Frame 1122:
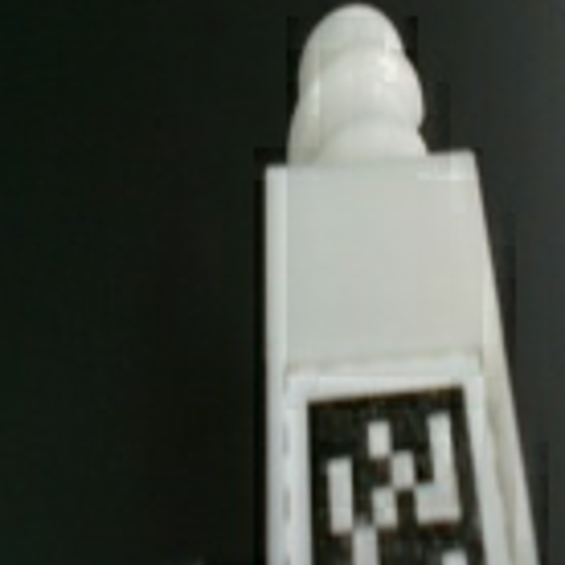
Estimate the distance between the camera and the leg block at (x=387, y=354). Approx. 8.5 centimetres
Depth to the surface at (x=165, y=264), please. Approx. 16.5 centimetres
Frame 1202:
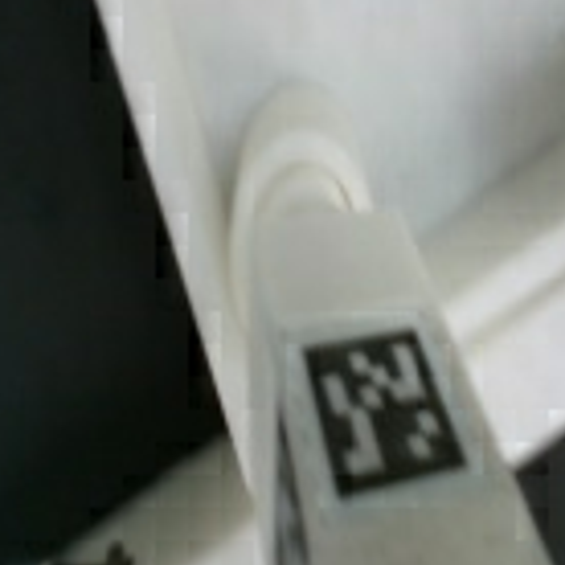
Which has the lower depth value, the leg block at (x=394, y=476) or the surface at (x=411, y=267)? The leg block at (x=394, y=476)
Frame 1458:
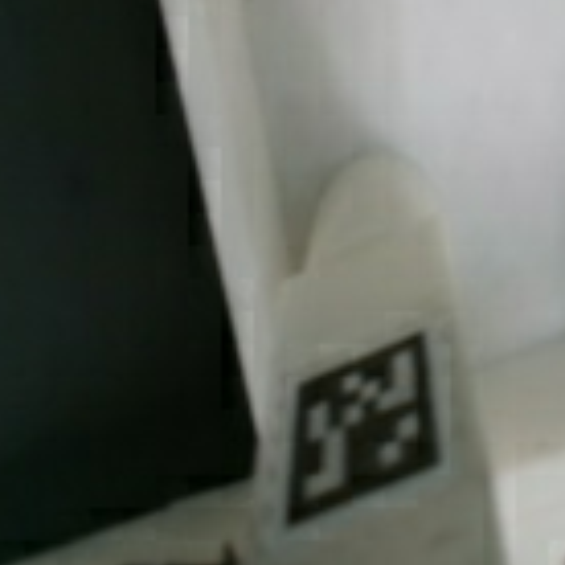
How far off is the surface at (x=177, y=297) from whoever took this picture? Approx. 15.7 centimetres
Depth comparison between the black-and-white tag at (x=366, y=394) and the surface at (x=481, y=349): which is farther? The surface at (x=481, y=349)
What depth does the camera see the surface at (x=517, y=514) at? Approx. 12.6 centimetres
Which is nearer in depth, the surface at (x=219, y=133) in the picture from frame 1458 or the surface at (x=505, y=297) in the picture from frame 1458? The surface at (x=219, y=133) in the picture from frame 1458
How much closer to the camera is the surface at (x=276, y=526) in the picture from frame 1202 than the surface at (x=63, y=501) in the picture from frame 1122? 4.5 centimetres
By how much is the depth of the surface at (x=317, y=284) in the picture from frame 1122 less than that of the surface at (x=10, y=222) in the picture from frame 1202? 8.5 centimetres
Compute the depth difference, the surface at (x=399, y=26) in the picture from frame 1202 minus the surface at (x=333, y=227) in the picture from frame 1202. Approx. 3.7 centimetres
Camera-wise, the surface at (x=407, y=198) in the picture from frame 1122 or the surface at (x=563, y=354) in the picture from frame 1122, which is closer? The surface at (x=407, y=198) in the picture from frame 1122
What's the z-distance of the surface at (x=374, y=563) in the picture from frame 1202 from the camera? Approx. 8.4 centimetres
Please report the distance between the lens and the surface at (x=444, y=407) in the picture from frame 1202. Approx. 9.8 centimetres
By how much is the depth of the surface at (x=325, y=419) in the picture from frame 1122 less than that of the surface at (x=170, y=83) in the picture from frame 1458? 6.2 centimetres
